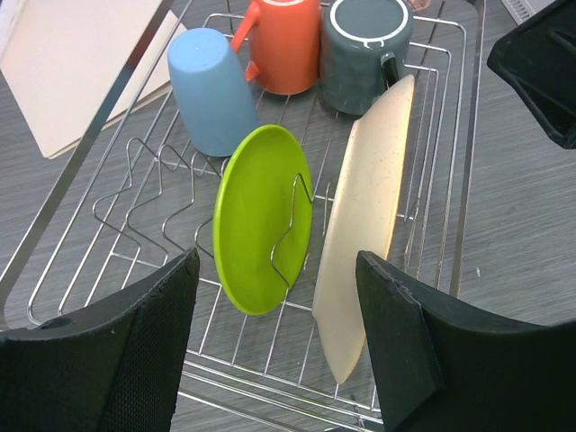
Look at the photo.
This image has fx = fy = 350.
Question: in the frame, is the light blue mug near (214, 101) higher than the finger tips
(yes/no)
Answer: yes

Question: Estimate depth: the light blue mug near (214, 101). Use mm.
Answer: roughly 305 millimeters

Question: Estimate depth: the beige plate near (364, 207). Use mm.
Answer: roughly 168 millimeters

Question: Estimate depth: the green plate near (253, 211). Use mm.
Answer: roughly 258 millimeters

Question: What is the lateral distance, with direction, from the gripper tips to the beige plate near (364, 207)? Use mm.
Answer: 40 millimeters to the right

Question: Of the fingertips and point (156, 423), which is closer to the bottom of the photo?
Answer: point (156, 423)

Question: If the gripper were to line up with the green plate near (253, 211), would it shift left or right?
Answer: left

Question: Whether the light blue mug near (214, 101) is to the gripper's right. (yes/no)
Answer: no

